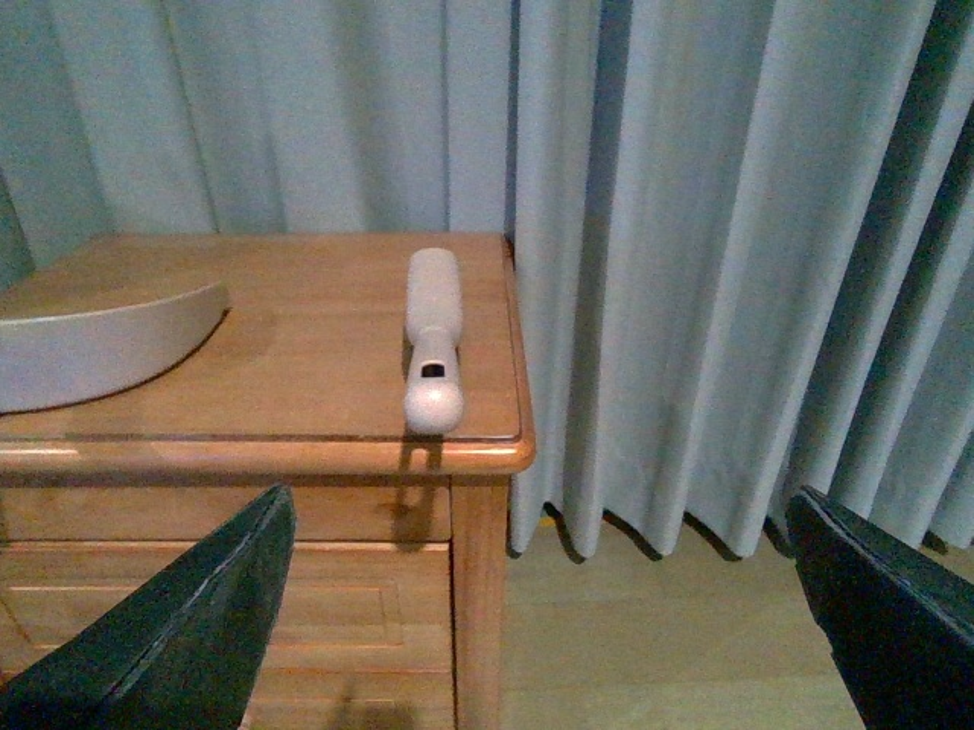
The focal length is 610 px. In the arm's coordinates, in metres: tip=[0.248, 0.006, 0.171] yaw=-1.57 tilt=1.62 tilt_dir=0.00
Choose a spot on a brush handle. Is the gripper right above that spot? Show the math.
Brush handle: at (431, 336)
Spot straight below the gripper: below the picture
Error right in the picture ≈ -0.041 m
Error up in the picture ≈ 0.226 m
Picture right, in the arm's axes = (cos(yaw), sin(yaw)) = (cos(-1.57), sin(-1.57)) = (0.001, -1.000)
Picture up, in the arm's axes = (-sin(yaw), cos(yaw)) = (1.000, 0.001)
Move = error right × picture right + error up × picture up = -0.041 × (0.001, -1.000) + 0.226 × (1.000, 0.001) = (0.226, 0.041) m
Goal = tip + move = (0.248, 0.006) + (0.226, 0.041) = (0.474, 0.047) m
Distance to move = √(0.226² + 0.041²) = 0.230 m
Lined up (within 0.02 m)? 0.230 ≥ 0.02, so no
